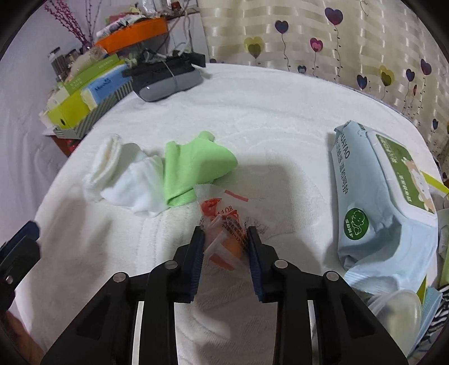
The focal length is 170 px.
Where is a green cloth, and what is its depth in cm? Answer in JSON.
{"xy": [193, 168], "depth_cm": 15.0}
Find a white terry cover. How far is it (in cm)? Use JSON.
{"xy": [253, 117], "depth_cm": 21.7}
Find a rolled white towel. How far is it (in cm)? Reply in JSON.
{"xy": [123, 173], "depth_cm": 12.3}
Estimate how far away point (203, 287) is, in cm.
11.5
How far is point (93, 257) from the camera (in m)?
0.131
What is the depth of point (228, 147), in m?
0.189
